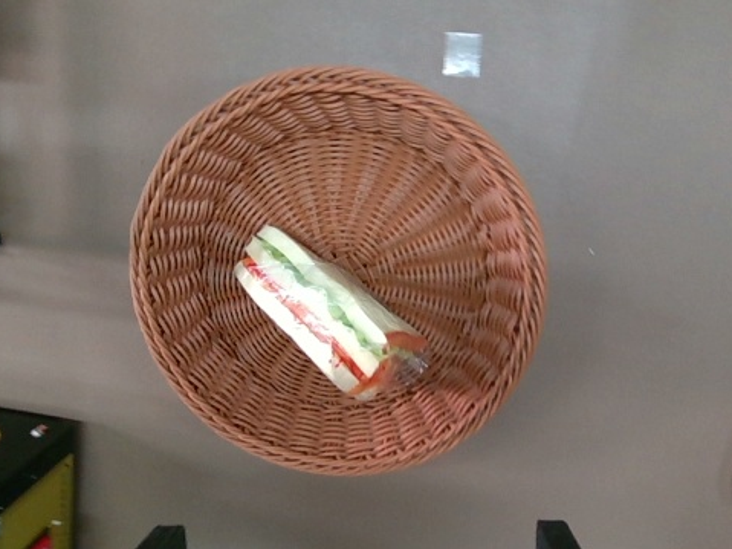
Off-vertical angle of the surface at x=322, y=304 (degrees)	47
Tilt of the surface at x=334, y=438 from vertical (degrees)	29
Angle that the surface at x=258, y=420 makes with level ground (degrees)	60
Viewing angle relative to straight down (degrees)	12
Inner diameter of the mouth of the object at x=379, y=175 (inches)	10.8
